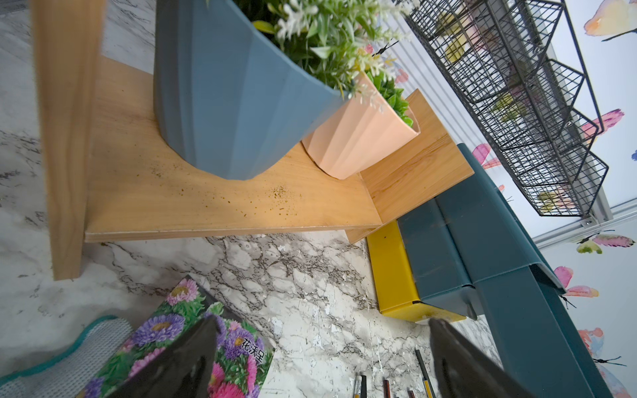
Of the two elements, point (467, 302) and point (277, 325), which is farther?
point (467, 302)

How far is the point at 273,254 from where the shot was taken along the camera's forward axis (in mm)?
290

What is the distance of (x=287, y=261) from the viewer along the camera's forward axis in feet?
0.980

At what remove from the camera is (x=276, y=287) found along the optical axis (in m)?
0.270

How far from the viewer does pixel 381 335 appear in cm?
35.4

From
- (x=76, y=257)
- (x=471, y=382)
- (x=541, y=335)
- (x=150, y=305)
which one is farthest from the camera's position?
(x=541, y=335)

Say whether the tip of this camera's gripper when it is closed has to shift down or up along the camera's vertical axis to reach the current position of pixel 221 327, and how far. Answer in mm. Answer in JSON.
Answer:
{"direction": "down", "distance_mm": 53}

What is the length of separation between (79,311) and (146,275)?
4.2 centimetres

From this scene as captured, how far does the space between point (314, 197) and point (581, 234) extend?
0.879 metres

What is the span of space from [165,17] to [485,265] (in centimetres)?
36.7

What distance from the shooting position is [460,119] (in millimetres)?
504

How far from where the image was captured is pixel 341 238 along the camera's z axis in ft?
1.331

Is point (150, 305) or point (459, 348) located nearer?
point (459, 348)

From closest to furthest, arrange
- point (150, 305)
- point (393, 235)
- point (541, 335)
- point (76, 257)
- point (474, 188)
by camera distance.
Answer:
1. point (76, 257)
2. point (150, 305)
3. point (541, 335)
4. point (474, 188)
5. point (393, 235)

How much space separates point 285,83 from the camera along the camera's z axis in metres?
0.121

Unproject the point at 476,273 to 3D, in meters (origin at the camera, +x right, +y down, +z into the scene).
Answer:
(0.196, 0.084, 0.283)

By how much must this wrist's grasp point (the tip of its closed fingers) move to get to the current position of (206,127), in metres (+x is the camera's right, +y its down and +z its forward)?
(-0.076, -0.097, 0.052)

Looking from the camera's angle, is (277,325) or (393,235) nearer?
(277,325)

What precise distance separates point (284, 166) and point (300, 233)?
0.113 meters

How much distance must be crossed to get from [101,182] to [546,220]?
0.998 meters

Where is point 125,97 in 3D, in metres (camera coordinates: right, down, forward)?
(-0.154, -0.078, 0.175)

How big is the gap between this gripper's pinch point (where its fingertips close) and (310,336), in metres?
0.201

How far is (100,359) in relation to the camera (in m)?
0.141

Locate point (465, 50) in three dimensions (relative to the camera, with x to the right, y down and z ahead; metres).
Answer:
(0.246, -0.243, 0.380)

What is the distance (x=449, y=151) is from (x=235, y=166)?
280 mm

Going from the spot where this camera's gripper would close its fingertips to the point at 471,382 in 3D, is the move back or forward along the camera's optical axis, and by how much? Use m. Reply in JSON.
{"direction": "back", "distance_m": 0.029}

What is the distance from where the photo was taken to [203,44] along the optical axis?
0.112 meters
